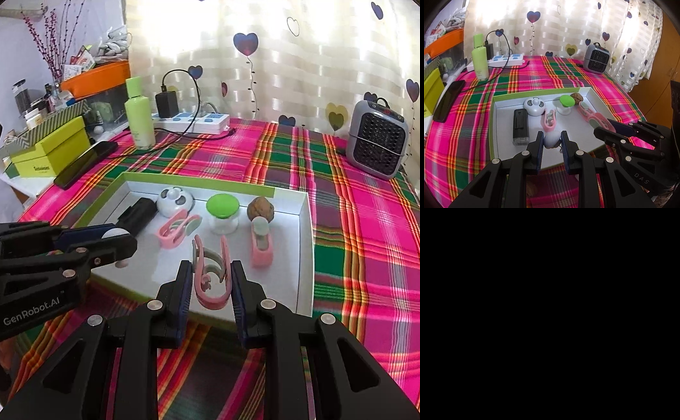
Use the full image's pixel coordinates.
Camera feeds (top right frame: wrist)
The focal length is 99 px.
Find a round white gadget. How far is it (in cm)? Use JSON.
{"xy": [535, 106], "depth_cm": 19.0}
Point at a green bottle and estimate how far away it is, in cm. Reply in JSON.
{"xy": [479, 60], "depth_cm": 20.1}
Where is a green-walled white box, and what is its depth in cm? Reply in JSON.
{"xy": [493, 125], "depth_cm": 14.6}
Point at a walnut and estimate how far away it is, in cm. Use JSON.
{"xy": [531, 189], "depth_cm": 9.4}
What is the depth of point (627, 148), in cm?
7.7
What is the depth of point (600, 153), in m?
0.163
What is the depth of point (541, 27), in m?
0.348
